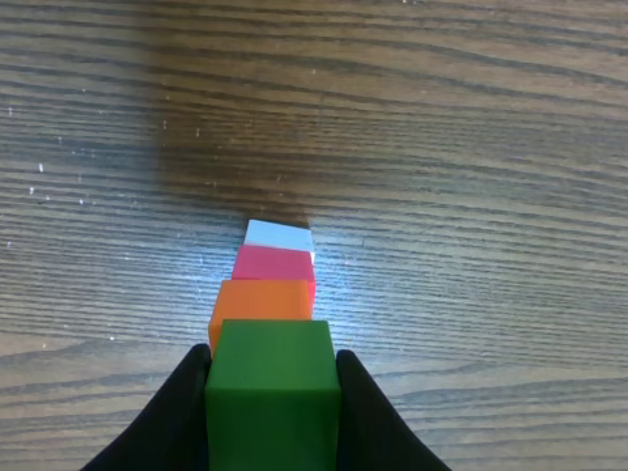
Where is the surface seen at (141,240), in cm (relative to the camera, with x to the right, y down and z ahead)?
(-7.2, 0.2, 17.3)

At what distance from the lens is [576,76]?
167 mm

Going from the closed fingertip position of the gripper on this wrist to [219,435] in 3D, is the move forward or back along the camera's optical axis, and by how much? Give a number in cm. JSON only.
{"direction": "back", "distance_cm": 3.3}

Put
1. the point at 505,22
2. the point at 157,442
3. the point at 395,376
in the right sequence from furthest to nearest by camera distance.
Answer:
the point at 395,376 → the point at 505,22 → the point at 157,442

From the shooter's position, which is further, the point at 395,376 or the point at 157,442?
the point at 395,376

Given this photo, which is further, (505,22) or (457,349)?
(457,349)

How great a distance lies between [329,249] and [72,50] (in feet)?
0.406

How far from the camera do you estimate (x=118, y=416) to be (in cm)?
20.1

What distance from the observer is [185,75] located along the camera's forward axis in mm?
155

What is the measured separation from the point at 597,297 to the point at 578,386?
4.6 cm

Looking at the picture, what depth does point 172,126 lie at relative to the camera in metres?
0.160

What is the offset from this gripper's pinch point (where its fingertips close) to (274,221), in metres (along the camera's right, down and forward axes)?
(-0.007, -0.037, 0.076)

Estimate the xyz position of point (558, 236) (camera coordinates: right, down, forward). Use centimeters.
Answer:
(10.0, 0.0, 18.7)

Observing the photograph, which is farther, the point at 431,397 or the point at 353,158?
the point at 431,397

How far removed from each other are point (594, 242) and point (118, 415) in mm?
229

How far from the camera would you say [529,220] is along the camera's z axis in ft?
0.603

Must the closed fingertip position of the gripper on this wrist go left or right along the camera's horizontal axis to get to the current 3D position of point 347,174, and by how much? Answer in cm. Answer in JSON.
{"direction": "right", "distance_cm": 2.2}

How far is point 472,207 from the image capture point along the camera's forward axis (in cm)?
18.0

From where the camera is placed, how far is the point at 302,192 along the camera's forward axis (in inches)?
6.79

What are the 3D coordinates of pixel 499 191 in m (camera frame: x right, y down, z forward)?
(0.073, -0.017, 0.179)

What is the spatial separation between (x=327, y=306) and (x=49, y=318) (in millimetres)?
125

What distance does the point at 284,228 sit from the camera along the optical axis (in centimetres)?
17.1

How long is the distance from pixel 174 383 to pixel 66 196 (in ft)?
0.419

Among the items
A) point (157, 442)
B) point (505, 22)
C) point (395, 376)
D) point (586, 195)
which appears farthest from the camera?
point (395, 376)

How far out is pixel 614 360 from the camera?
20.9cm

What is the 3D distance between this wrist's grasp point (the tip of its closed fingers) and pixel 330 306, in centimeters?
9.3

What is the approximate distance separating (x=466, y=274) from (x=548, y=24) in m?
0.098
